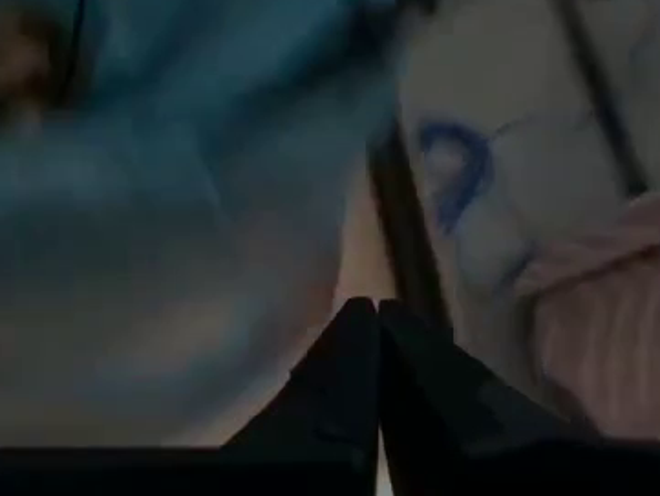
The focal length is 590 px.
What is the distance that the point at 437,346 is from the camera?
0.08m

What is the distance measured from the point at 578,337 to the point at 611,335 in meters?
0.06

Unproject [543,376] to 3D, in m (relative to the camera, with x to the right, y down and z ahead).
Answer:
(0.401, 0.240, 1.141)

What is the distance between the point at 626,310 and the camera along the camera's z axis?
0.89 meters

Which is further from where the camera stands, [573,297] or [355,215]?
[573,297]

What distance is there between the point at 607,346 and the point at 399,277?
75.5cm

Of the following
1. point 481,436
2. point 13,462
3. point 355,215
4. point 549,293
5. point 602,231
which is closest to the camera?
point 13,462

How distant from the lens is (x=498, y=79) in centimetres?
134.0

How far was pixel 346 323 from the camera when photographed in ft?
0.30

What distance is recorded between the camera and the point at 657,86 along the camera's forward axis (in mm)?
1474

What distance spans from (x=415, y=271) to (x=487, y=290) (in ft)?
3.02

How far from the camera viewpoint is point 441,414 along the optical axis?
0.213 feet

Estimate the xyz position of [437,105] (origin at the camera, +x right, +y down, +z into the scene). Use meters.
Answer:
(0.231, -0.307, 1.274)

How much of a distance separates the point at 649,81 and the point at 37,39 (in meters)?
1.60

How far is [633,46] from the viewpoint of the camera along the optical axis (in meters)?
1.49

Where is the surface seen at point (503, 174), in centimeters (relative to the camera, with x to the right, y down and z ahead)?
(36.9, -15.6, 127.3)

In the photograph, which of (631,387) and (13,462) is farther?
(631,387)

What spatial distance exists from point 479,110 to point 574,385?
0.60 meters

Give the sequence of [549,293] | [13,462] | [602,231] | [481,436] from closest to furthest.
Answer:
[13,462] → [481,436] → [602,231] → [549,293]

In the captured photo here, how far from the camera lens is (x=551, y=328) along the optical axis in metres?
1.04

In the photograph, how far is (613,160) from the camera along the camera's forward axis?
1.37 meters

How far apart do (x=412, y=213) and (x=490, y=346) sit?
35.58 inches
